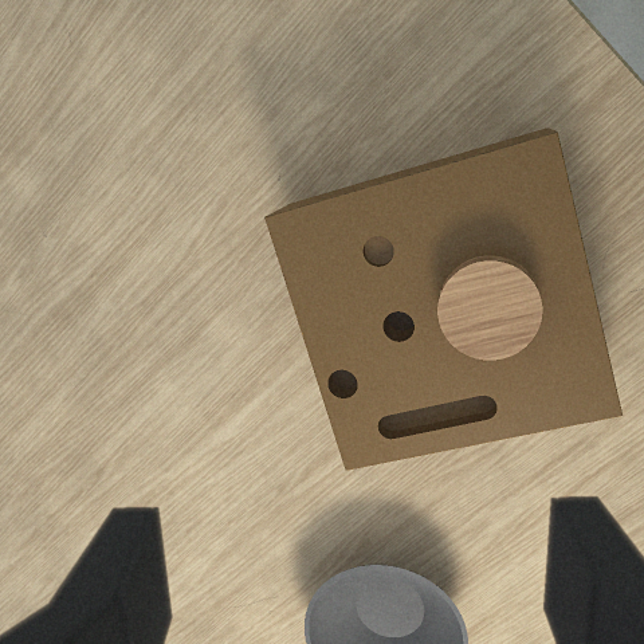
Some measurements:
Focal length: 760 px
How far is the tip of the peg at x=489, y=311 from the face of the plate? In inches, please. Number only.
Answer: 0.6
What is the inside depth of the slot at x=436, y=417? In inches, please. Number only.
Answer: 0.4
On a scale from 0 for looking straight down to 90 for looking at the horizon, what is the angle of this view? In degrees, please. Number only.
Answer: 20
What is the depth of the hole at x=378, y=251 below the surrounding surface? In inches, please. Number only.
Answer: 0.2
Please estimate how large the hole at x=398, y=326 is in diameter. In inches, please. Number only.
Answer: 0.7
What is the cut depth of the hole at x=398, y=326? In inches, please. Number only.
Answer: 0.8
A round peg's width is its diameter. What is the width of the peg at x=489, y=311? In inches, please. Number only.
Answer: 2.0
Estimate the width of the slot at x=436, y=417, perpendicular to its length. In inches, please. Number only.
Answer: 0.6
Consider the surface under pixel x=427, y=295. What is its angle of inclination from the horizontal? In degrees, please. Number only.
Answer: 0
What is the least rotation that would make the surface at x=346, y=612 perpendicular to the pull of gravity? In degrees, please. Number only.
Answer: 42
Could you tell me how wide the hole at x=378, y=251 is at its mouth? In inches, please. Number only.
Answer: 0.6
